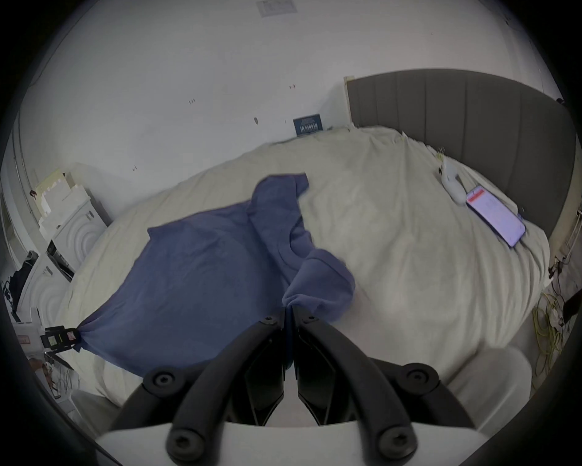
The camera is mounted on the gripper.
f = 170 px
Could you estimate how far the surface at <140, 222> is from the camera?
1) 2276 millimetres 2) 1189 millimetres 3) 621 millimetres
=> 3
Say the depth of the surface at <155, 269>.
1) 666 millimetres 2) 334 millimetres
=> 2
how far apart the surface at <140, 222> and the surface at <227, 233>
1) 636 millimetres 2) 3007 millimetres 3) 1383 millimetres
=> 1
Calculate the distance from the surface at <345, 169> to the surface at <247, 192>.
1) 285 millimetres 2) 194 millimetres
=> 1
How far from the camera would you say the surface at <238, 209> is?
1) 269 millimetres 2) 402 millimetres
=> 2
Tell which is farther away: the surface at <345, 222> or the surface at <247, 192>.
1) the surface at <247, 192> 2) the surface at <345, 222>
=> 1
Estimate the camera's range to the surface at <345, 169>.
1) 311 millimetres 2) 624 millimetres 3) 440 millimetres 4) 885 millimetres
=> 3
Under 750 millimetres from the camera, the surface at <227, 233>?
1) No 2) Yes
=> 2
